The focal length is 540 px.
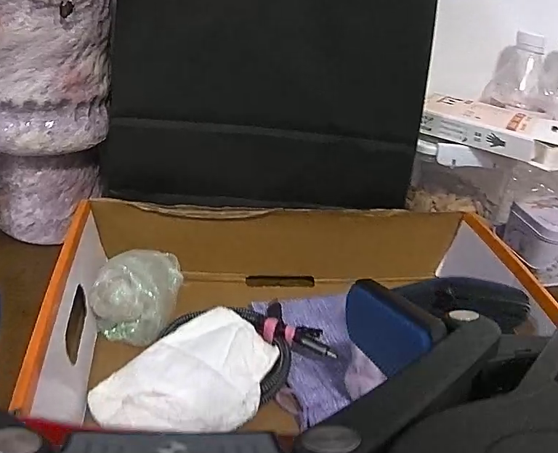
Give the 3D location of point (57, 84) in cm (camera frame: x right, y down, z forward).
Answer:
(-17.1, -10.9, 38.6)

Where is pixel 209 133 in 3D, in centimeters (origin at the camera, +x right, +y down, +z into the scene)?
(-5.5, -7.5, 42.8)

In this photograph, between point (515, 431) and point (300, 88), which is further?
point (300, 88)

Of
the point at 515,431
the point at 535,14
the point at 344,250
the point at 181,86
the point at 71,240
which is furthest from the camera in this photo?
the point at 535,14

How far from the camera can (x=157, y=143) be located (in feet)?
1.404

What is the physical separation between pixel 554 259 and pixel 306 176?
0.265 metres

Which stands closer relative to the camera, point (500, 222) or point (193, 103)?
point (193, 103)

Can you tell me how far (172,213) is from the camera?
420mm

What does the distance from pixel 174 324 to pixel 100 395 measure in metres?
0.080

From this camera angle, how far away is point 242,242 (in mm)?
442

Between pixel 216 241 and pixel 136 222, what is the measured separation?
66 millimetres

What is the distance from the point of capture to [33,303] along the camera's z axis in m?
0.389

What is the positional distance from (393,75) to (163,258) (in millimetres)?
226

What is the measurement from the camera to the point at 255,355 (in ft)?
1.109

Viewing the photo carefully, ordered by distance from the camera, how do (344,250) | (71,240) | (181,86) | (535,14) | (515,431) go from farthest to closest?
(535,14)
(344,250)
(181,86)
(71,240)
(515,431)

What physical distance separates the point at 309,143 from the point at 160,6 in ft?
0.528

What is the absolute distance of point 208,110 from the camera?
1.384 ft

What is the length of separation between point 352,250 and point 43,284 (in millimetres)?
259

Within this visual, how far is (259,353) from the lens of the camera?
34.0cm

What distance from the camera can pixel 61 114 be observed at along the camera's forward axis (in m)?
0.403

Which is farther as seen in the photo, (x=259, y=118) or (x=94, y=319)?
(x=259, y=118)

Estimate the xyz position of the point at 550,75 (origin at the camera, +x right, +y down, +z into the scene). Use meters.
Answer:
(0.312, -0.154, 0.539)

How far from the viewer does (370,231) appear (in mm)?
457
